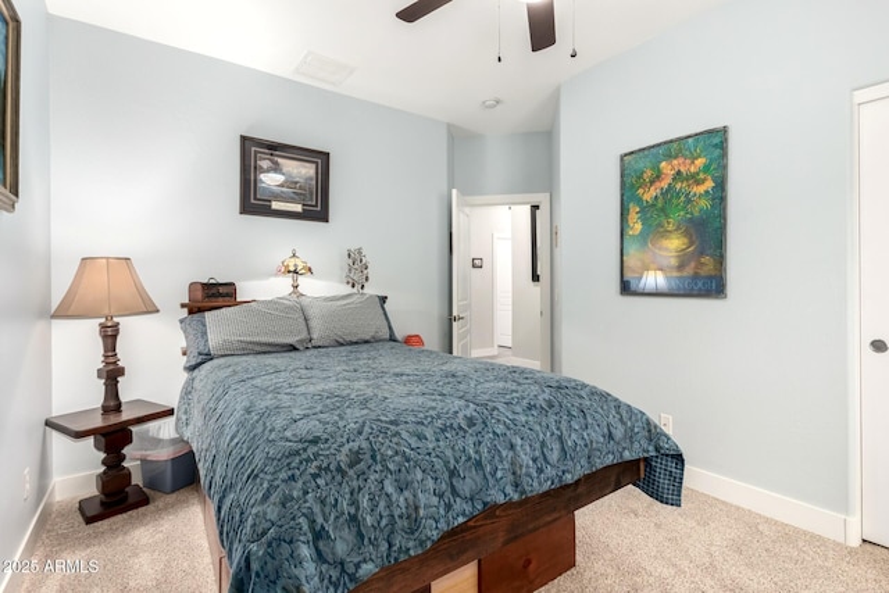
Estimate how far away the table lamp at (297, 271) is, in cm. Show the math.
Opposite edges: (278, 269), (303, 295)
True span ~ 26.3 cm
Span in the image = sqrt((303 - 278)**2 + (295 - 269)**2) = 36 px
Focal length ~ 440 px
Depth = focal length * true span / span in the image = 440 * 26.3 / 36 = 321.4 cm
